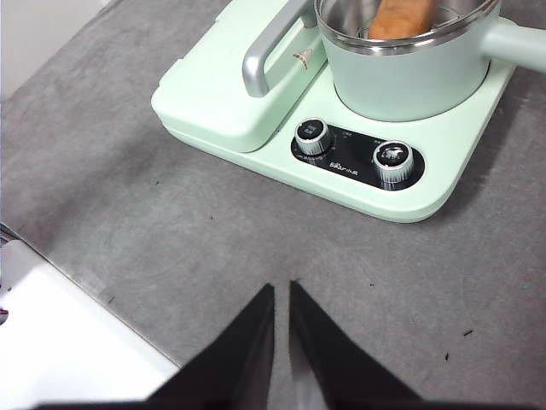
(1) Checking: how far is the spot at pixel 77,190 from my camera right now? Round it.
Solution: The depth of the spot at pixel 77,190 is 21 inches.
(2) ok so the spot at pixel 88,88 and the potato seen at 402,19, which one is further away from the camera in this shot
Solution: Comparing the potato seen at 402,19 and the spot at pixel 88,88, the more distant object is the spot at pixel 88,88.
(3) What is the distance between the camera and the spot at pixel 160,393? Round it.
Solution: Seen from the camera, the spot at pixel 160,393 lies at a depth of 3 inches.
